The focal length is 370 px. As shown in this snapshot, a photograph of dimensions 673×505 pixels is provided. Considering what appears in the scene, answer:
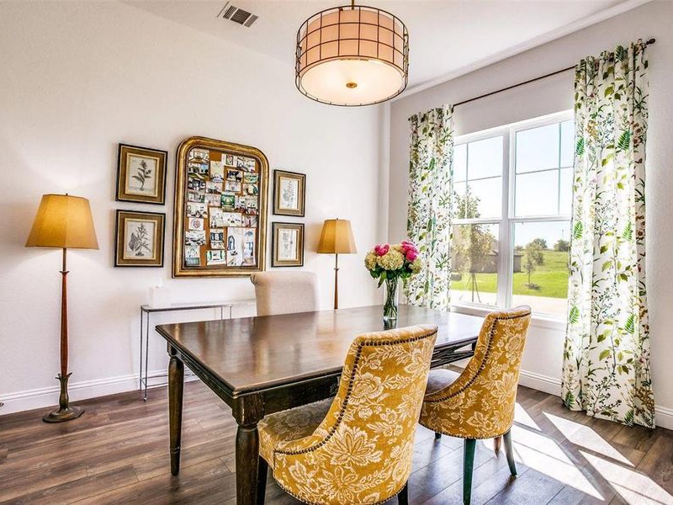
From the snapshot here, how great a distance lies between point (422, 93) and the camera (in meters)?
4.33

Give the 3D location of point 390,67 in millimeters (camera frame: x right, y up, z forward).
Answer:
(256, 877, 1782)

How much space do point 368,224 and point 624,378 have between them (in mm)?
2821

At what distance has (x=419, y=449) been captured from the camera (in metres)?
2.25

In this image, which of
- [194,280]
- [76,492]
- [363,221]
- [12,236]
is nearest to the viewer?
[76,492]

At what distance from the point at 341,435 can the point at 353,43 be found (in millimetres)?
1554

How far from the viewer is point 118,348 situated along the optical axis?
2.95 m

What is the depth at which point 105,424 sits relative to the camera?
2425 mm

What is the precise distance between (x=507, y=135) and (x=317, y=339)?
2992mm

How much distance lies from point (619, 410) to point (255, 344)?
2.68 metres

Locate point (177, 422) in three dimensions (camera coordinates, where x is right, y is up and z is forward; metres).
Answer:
(-0.81, -0.86, 1.89)

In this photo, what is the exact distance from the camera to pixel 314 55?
1.73 metres

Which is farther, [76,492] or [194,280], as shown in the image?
[194,280]

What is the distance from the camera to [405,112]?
452cm

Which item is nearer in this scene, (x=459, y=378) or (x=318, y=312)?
(x=459, y=378)

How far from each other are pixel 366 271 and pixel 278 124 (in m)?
2.00

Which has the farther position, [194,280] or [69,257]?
[194,280]

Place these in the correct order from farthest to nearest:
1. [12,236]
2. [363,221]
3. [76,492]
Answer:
[363,221], [12,236], [76,492]

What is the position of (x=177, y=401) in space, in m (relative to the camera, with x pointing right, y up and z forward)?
(-0.80, -0.75, 1.86)

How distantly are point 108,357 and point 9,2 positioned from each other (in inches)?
103

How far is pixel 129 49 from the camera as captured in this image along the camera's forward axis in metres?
2.95

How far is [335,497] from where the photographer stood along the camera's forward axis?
1.21m

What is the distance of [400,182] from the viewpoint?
4.55 meters
